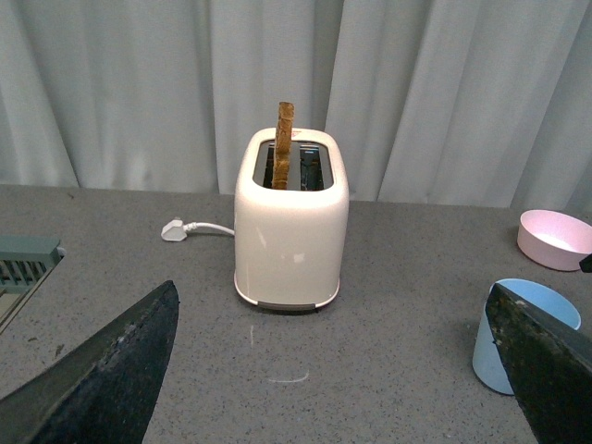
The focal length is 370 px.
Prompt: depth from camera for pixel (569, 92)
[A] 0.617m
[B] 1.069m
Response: A

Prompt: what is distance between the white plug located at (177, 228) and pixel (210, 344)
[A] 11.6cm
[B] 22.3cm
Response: B

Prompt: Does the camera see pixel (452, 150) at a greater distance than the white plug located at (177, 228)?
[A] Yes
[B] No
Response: A

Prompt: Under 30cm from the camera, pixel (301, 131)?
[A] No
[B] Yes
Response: A

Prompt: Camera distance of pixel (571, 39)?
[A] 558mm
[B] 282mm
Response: A

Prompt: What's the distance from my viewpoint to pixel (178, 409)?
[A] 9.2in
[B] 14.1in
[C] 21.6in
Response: B

